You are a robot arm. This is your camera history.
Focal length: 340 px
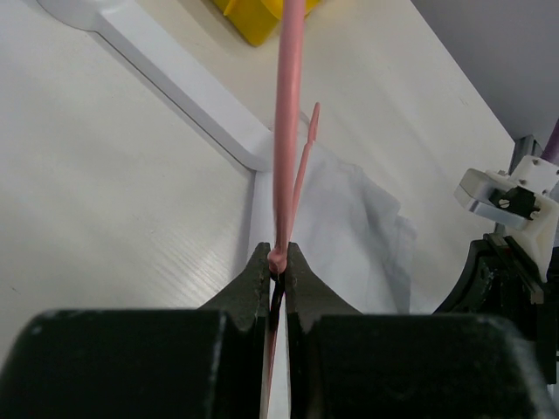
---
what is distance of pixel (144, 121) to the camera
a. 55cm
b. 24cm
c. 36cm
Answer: b
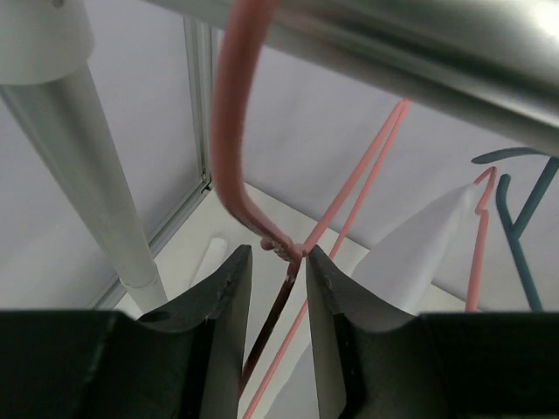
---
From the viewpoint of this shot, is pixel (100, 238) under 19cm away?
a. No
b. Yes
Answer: b
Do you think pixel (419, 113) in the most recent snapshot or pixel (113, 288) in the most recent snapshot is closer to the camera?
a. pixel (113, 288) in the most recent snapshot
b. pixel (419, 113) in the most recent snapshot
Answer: b
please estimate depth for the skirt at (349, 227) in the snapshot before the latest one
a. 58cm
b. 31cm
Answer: b
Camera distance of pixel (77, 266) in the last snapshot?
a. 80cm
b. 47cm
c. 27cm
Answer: b
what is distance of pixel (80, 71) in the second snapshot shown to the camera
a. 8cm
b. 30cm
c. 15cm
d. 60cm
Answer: a
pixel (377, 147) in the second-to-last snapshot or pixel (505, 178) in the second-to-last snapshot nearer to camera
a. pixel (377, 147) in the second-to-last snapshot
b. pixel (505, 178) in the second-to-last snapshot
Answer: b
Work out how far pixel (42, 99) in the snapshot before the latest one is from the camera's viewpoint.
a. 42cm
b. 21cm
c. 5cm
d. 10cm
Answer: b
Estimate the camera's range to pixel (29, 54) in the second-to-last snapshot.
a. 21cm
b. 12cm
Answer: a
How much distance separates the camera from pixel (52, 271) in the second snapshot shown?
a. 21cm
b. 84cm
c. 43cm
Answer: c
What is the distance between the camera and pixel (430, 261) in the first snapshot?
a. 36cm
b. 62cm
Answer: a
